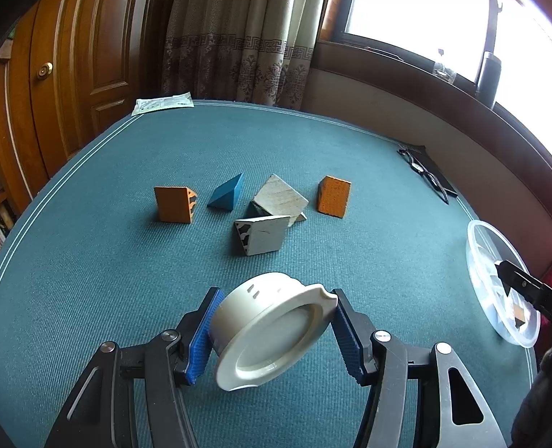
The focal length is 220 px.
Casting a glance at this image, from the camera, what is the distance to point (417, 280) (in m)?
0.19

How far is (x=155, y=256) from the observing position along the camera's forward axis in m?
0.16

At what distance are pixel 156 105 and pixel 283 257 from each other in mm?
463

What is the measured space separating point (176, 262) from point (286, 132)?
0.31 m

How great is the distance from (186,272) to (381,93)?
26.99 inches

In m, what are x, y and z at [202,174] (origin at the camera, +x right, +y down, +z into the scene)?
(-0.086, -0.060, 0.248)

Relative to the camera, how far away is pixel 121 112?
2.373 ft

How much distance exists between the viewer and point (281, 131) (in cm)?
37.7

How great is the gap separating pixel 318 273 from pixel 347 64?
0.68m

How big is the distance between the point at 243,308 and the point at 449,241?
0.31 m

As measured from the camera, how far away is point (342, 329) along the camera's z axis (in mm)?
89

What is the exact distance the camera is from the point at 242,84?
2.101 ft

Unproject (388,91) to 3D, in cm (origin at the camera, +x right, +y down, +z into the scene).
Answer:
(33.0, -39.4, 50.6)

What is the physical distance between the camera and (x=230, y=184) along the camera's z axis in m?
0.21

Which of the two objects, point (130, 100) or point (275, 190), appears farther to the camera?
point (130, 100)

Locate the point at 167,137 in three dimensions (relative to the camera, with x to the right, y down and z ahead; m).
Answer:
(-0.173, -0.141, 0.305)

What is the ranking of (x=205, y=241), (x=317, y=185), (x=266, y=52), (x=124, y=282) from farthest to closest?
(x=266, y=52), (x=317, y=185), (x=205, y=241), (x=124, y=282)

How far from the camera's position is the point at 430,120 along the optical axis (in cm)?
46.7

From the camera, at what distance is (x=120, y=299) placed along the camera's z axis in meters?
0.13

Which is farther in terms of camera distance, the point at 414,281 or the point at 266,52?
the point at 266,52

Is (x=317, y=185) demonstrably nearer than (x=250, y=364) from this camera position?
No

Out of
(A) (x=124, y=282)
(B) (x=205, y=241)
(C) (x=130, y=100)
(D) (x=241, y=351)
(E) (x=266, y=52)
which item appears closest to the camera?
(D) (x=241, y=351)

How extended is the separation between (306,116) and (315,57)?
34.4 cm
